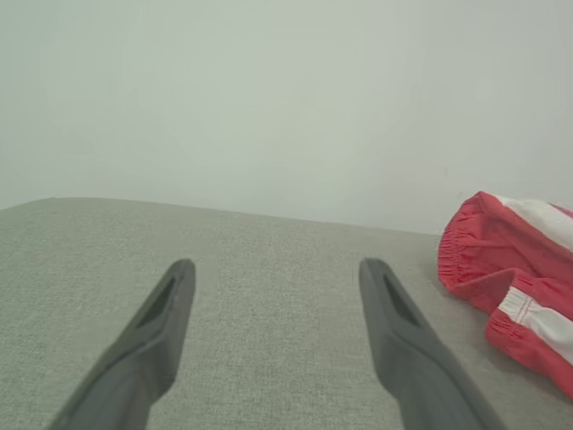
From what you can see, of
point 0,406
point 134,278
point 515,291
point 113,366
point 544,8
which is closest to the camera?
point 113,366

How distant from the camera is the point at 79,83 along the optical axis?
601 mm

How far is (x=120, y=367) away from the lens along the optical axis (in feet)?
0.235

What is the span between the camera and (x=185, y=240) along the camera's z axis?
39.6 centimetres

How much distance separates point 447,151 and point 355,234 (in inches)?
10.64

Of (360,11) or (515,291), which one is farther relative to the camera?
(360,11)

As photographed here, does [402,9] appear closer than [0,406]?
No

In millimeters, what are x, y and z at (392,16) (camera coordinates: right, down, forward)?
(140, -263, 573)

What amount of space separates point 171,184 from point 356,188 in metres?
0.293

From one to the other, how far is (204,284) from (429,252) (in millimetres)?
243

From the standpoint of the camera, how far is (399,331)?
0.272 ft

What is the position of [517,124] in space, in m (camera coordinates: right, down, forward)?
(0.338, -0.132, 0.619)

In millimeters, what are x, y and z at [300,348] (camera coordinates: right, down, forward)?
(10, 90, 270)

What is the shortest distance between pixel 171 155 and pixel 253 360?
451mm

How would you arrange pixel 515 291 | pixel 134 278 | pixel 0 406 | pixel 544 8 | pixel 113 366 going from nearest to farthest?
pixel 113 366, pixel 0 406, pixel 515 291, pixel 134 278, pixel 544 8

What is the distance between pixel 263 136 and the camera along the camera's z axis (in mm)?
628

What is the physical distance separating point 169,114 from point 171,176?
93 millimetres

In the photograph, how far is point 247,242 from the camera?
1.325ft

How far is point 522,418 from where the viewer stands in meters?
0.236

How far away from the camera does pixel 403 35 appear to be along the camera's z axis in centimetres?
58.2

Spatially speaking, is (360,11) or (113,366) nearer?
(113,366)

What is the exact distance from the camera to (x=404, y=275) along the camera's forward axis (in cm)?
37.5

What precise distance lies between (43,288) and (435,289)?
324 millimetres
